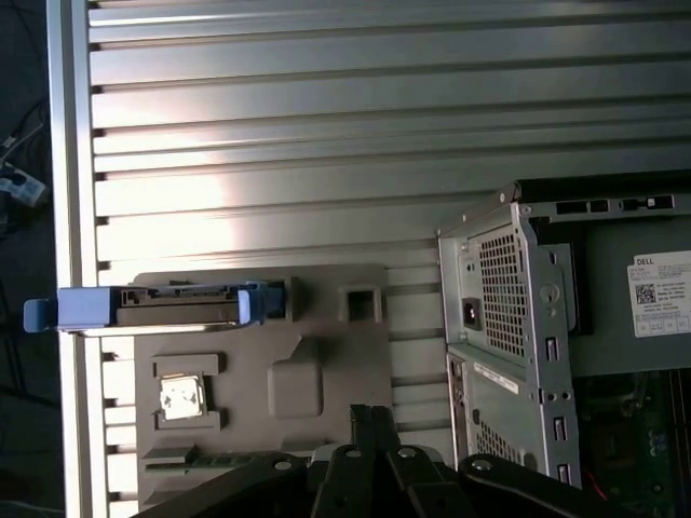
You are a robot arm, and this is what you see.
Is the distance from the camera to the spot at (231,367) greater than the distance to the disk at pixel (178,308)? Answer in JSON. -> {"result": true}
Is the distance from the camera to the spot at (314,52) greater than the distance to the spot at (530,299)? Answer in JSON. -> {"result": true}
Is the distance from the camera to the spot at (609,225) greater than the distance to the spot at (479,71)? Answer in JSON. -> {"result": false}
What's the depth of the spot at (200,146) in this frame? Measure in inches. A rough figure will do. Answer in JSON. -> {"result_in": 15}
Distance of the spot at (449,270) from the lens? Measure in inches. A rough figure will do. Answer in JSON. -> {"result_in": 14}
